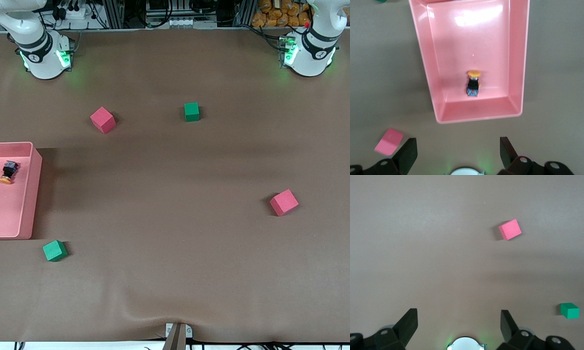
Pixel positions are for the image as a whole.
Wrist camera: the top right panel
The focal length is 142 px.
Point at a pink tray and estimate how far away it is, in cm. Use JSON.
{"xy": [516, 58], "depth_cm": 37.7}
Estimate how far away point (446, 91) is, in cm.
47.0
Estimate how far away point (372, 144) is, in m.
0.559
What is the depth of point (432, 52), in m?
0.395
